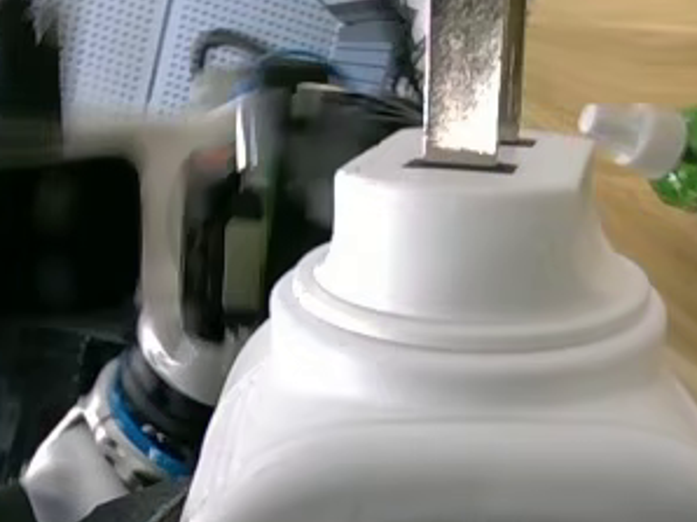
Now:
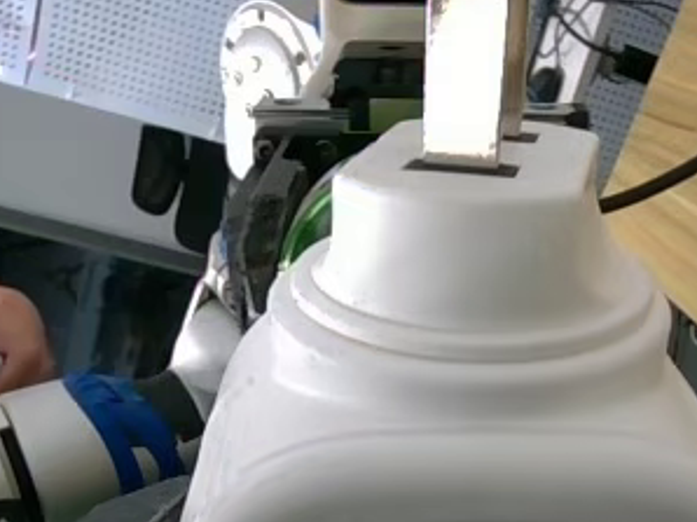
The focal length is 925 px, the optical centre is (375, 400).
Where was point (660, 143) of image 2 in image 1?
hidden
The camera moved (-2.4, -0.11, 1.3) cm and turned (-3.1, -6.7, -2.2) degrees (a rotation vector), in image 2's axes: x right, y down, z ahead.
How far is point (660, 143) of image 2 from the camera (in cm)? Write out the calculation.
Match in image 1: hidden, so can't triangulate
Depth ≈ 57.6 cm
